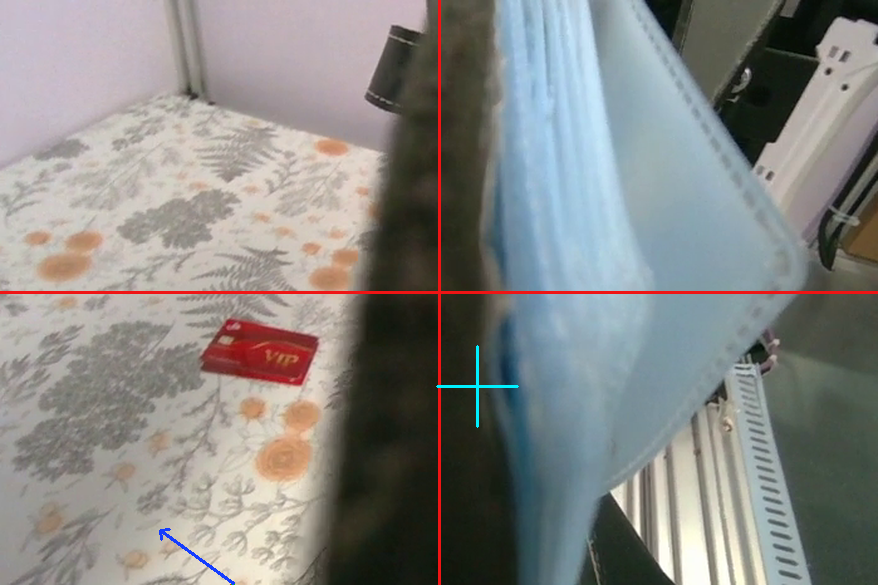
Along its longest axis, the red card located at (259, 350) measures 3.5 inches.
